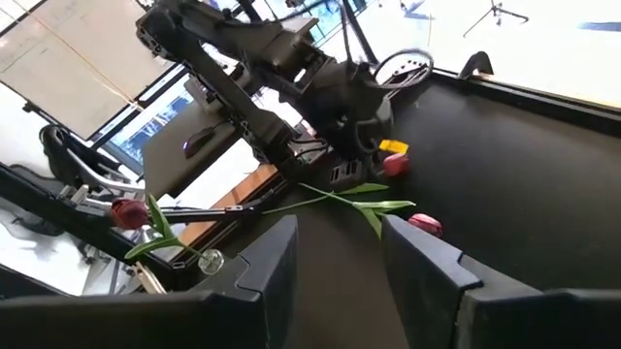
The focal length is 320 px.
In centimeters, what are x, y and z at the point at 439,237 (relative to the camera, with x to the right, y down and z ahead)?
(16.9, 8.6, 43.5)

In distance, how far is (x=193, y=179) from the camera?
989 mm

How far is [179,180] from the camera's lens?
972 mm

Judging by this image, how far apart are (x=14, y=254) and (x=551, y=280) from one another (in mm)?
3458

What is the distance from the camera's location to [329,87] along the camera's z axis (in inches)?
15.27

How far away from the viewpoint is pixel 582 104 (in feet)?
1.432

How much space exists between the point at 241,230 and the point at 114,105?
2.761 m

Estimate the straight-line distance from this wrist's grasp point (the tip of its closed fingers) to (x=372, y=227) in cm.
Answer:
41.8

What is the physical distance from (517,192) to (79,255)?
3735mm

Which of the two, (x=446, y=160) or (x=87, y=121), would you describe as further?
(x=87, y=121)

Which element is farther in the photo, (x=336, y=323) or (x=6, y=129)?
(x=6, y=129)

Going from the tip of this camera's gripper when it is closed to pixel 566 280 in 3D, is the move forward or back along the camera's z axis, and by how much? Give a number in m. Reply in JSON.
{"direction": "forward", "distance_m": 0.219}

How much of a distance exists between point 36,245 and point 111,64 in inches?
66.55

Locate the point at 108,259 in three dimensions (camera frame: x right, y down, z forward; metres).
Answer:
(-2.049, 0.831, 3.070)

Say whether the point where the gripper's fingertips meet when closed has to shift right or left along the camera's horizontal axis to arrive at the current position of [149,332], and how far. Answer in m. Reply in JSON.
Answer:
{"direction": "left", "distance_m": 0.029}

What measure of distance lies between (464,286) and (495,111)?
0.564 m

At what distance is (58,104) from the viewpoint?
103.09 inches

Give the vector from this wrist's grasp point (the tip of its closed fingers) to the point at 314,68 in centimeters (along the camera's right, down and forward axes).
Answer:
(-1.3, -15.8, 30.3)

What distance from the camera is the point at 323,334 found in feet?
1.425

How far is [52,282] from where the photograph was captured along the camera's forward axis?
8.511 feet

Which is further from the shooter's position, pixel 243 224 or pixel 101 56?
pixel 101 56

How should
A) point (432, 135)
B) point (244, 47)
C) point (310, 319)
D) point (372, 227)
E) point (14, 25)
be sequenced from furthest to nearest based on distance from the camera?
point (14, 25), point (432, 135), point (372, 227), point (310, 319), point (244, 47)

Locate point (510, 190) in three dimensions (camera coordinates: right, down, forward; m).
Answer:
(0.264, 0.021, 0.427)

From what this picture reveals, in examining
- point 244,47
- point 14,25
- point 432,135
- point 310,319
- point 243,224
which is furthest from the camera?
point 14,25

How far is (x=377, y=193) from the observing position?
0.557 metres

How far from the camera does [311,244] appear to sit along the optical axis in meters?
0.561

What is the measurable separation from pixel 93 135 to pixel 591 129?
11.160 feet
